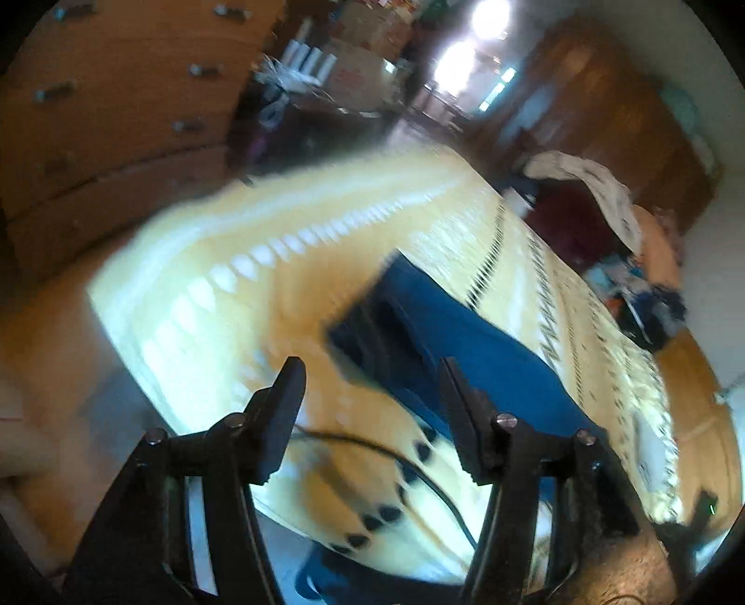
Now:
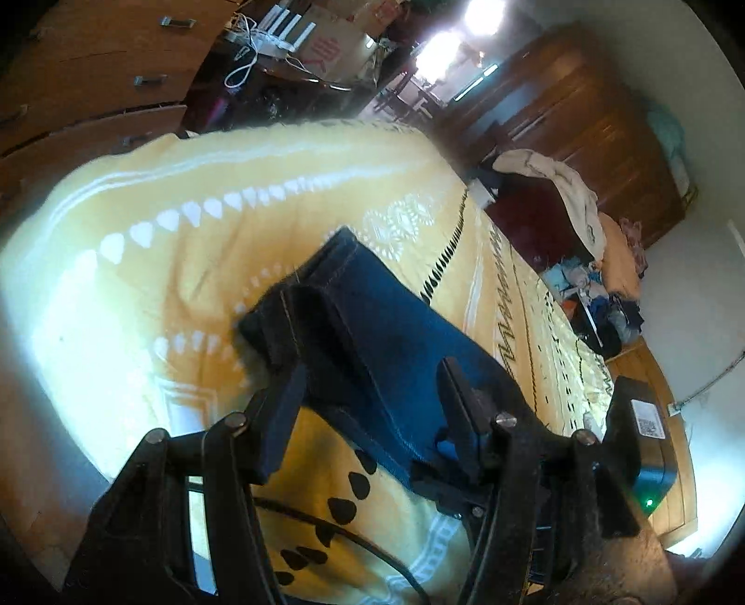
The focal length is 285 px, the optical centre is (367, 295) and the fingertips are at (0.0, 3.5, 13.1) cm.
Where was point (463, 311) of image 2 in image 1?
[508, 317]
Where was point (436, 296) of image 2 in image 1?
[482, 305]
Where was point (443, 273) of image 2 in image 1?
[487, 285]
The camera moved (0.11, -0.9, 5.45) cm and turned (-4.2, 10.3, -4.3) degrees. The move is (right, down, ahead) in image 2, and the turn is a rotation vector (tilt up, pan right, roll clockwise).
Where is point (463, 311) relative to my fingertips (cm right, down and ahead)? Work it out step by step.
Match in image 1: (508, 317)
Lens distortion: too large to triangulate
Depth by eye: about 30.9 cm
Right of the camera: about 10.9 cm
Down from the camera: about 1.8 cm
From the fingertips = (right, down, depth) - fingertips = (10.9, 1.8, 30.9) - (0.0, 3.5, 13.1) = (10.9, -1.7, 17.8) cm
If I closed now, would that point be between the fingertips? no
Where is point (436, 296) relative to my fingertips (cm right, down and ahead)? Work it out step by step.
Match in image 1: (482, 305)
Lens distortion: too large to triangulate
Depth by eye: about 27.7 cm
Right of the camera = (x - centre x) * depth / focal length = (436 - 367) * 27.7 / 285 = 6.7 cm
Down from the camera = (y - centre y) * depth / focal length = (296 - 295) * 27.7 / 285 = 0.1 cm
From the fingertips = (right, down, depth) - fingertips = (6.7, 0.1, 27.7) - (0.0, 3.5, 13.1) = (6.7, -3.4, 14.6) cm
If I closed now, would that point be between the fingertips? no
